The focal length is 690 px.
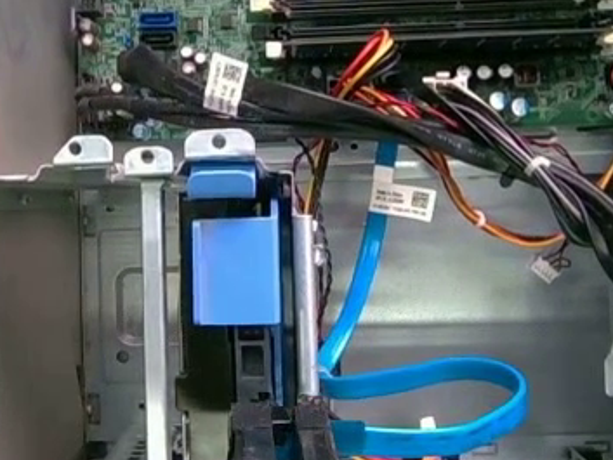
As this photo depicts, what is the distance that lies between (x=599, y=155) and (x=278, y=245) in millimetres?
195

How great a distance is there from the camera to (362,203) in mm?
325

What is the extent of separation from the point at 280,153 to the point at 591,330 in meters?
0.165

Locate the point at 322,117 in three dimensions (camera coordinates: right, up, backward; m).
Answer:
(0.005, 0.039, -0.239)

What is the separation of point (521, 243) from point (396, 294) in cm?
6.0

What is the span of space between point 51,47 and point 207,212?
142 millimetres

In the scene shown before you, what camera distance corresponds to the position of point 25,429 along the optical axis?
0.765 feet

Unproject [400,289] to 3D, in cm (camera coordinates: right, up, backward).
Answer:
(4.3, -2.7, -33.0)

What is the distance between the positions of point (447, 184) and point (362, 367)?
3.81 inches

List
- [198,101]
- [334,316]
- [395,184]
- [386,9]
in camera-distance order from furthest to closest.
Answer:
1. [334,316]
2. [386,9]
3. [395,184]
4. [198,101]

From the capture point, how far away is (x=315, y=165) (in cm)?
26.0

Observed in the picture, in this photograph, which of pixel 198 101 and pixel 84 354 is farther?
pixel 84 354

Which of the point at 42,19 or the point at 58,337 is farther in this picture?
the point at 58,337

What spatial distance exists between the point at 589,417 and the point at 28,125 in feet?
0.905

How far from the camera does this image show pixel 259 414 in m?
0.151

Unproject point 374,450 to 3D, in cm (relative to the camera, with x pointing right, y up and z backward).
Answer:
(1.5, -5.1, -16.8)

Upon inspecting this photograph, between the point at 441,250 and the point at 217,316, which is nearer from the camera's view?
the point at 217,316

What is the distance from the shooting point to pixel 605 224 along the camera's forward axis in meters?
0.242

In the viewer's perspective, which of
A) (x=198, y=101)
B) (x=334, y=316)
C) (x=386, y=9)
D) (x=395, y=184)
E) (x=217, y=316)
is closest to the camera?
(x=217, y=316)

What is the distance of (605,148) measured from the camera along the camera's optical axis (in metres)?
0.315

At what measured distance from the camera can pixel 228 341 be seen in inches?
6.89

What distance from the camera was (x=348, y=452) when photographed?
167 millimetres

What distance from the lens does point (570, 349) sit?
0.334m
